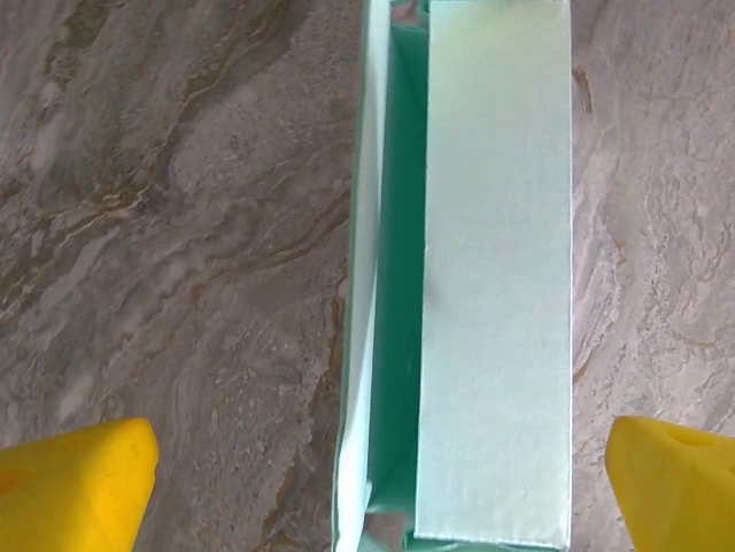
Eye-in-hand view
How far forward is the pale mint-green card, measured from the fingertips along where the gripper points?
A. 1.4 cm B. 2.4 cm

A

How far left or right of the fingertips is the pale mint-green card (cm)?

right by 1.9 cm

